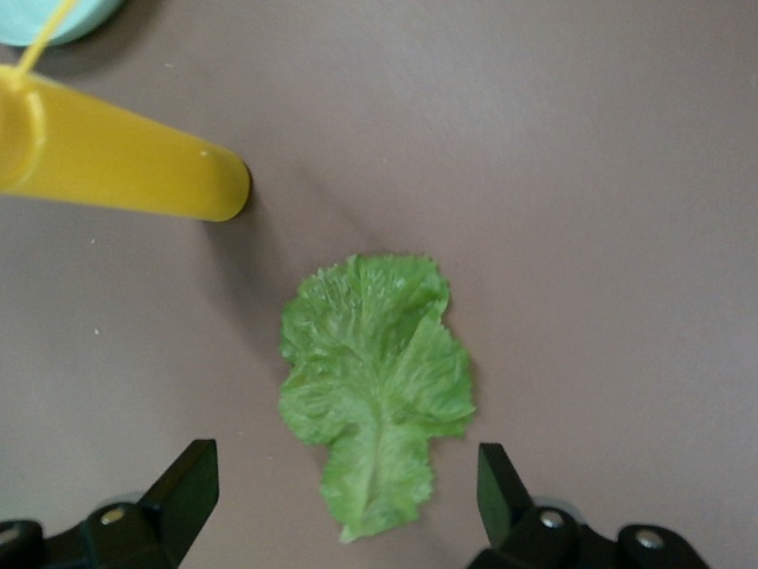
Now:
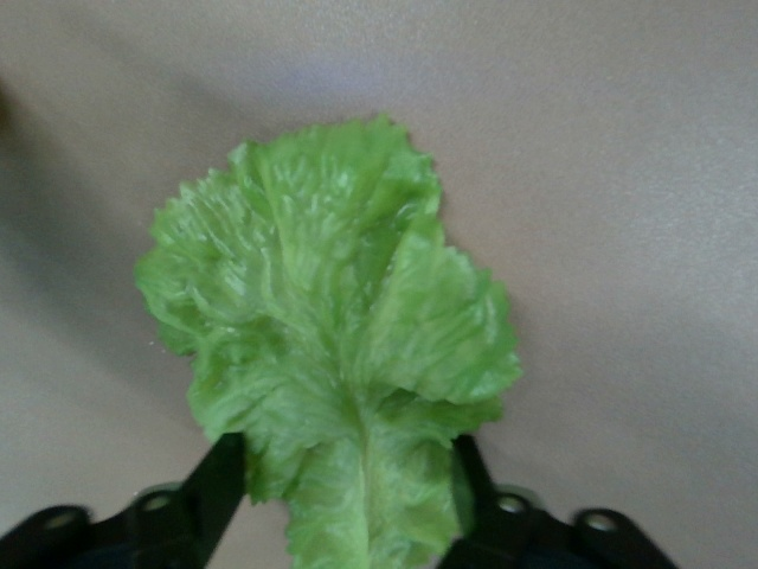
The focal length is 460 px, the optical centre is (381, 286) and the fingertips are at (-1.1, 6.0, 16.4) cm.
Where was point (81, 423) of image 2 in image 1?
[228, 377]
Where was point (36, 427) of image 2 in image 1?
[209, 373]
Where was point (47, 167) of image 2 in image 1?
[263, 236]
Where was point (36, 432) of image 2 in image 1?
[208, 375]
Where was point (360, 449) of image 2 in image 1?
[376, 437]
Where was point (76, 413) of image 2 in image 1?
[228, 370]
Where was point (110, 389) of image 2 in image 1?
[250, 361]
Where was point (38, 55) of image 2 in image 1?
[279, 182]
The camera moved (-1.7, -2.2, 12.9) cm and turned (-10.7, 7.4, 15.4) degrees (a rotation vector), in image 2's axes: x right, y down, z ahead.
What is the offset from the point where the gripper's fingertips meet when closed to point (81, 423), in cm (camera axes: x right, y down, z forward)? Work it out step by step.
Same point in image 1: (228, 377)
Lens distortion: small
With the camera's turn undone = (228, 377) rotated by (10.7, -7.4, -15.4) degrees = (184, 339)
Shift in x = 184 − 81 = 103 px
Pixels from centre = 184 − 381 = -197 px
Depth = (focal length × move right − pixels from centre × move ahead) / shift = (460 × (-1.7) − (-197) × 12.9) / 103 = (-782 − (-2541.3)) / 103 = 1759.3 / 103 = 17.1 cm
Right of the camera ≈ -11.3 cm
Down from the camera ≈ 5.2 cm
From the fingertips = (right, down, depth) − fingertips = (-11.3, 5.2, 17.1) − (-1.1, 6.0, 16.4) = (-10.2, -0.8, 0.7) cm
Between the fingers? no
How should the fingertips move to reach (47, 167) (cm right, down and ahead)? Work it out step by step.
Same point in image 1: (263, 236)
Lens distortion: small
With the camera's turn undone = (263, 236) rotated by (10.7, -7.4, -15.4) degrees = (171, 188)
Shift in x = 171 − 47 = 124 px
Pixels from centre = 171 − 381 = -210 px
Depth = (focal length × move right − pixels from centre × move ahead) / shift = (460 × (-1.7) − (-210) × 12.9) / 124 = (-782 − (-2709)) / 124 = 1927 / 124 = 15.5 cm
Right of the camera ≈ -11.4 cm
Down from the camera ≈ -4.1 cm
From the fingertips = (right, down, depth) − fingertips = (-11.4, -4.1, 15.5) − (-1.1, 6.0, 16.4) = (-10.3, -10.1, -0.9) cm
Between the fingers? no
